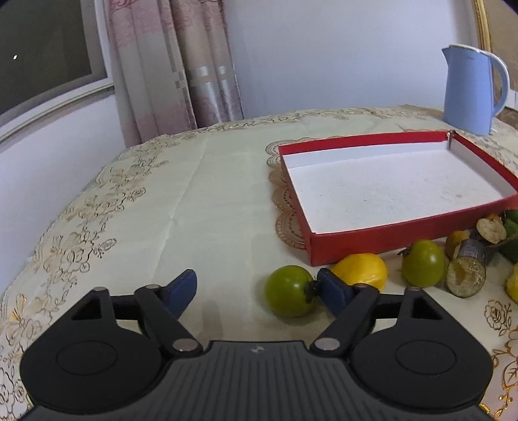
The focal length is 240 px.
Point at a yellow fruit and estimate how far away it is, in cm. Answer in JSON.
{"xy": [365, 268], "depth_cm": 14.7}
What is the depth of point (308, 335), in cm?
14.1
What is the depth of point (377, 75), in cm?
92.9
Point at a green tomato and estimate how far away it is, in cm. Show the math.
Location: (285, 288)
Opposite edges: (287, 265), (290, 317)
Apparent span = sqrt((290 - 287)^2 + (317 - 265)^2) = 52 px
True span: about 3.4 cm
Distance = focal length * true span / apparent span = 240 * 3.4 / 52 = 15.7 cm
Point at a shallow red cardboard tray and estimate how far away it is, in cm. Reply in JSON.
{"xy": [326, 247], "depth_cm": 17.8}
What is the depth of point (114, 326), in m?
0.061
